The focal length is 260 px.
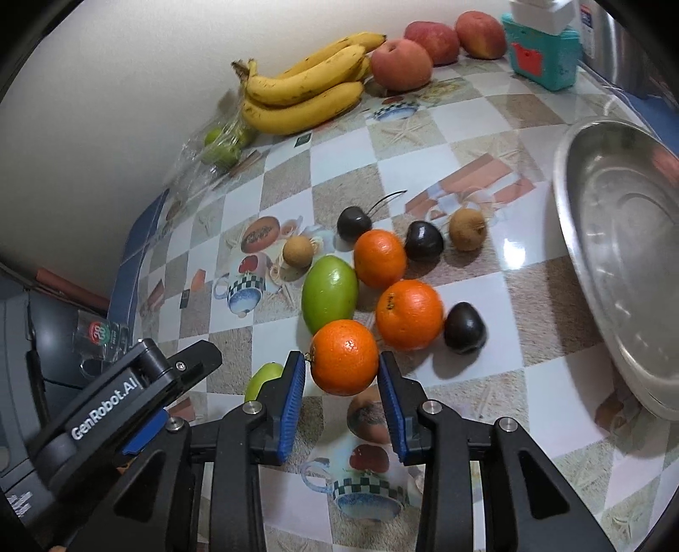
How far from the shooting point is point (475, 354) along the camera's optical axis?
0.136 m

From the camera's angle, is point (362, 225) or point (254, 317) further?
point (254, 317)

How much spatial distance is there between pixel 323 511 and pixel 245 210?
306mm

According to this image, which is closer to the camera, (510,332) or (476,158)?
(510,332)

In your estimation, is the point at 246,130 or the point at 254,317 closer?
the point at 254,317

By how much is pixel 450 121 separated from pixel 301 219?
0.173 m

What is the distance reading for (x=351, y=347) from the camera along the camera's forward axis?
11.4 centimetres

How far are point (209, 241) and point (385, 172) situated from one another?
0.746 ft

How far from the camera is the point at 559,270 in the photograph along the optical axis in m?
0.122

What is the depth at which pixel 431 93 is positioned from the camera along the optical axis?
0.698ft

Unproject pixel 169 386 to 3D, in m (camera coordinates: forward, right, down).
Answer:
(0.075, -0.061, 0.034)

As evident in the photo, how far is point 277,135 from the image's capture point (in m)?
0.318

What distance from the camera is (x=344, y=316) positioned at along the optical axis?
160mm

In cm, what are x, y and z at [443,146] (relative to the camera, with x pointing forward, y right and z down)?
(18.6, 9.1, -12.6)

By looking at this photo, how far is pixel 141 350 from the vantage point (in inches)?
2.80

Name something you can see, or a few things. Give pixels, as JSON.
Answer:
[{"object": "steel bowl", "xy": [571, 238]}]

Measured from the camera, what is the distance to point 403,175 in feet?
0.641

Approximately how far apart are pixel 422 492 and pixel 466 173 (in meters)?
0.227
